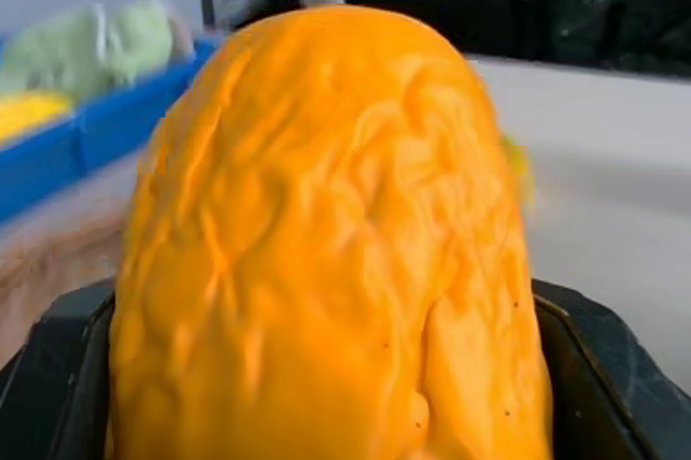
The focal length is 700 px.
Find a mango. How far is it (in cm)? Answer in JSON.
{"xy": [331, 348], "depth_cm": 6.2}
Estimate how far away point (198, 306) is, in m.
0.067
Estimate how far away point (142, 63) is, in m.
0.574
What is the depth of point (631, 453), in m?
0.061
